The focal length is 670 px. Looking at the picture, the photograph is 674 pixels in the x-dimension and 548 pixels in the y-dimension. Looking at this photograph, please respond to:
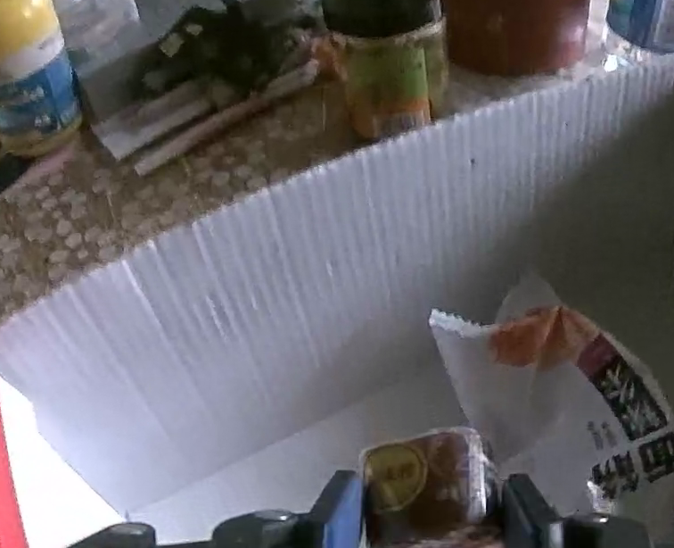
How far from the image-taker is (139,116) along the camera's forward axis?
0.402m

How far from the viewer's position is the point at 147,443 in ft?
0.699

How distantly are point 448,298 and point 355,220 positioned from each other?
5.8 cm

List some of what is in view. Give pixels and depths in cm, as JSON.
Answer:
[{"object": "yellow-lidded jar", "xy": [21, 68], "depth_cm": 35.3}, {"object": "white corrugated box", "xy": [306, 250], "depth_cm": 19.6}, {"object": "small brown wrapped snack", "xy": [418, 493], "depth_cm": 14.3}, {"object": "dark tin", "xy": [383, 26], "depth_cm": 30.7}]

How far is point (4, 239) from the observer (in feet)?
1.184

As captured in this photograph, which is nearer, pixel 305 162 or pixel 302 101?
pixel 305 162

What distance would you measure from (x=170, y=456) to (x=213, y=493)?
25mm

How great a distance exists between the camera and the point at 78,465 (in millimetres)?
202

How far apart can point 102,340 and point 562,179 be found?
15.9cm

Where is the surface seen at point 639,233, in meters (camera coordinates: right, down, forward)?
(0.126, -0.019, 0.259)

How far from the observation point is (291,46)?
1.347 feet

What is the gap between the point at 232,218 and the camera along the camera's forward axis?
178 mm

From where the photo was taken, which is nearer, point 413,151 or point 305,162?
point 413,151

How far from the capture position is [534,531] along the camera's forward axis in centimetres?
10.4

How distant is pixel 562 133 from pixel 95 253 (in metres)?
0.242

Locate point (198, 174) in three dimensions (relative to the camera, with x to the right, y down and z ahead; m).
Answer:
(-0.079, -0.056, 0.368)

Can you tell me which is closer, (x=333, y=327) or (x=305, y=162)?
(x=333, y=327)

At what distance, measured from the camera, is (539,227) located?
0.766 ft
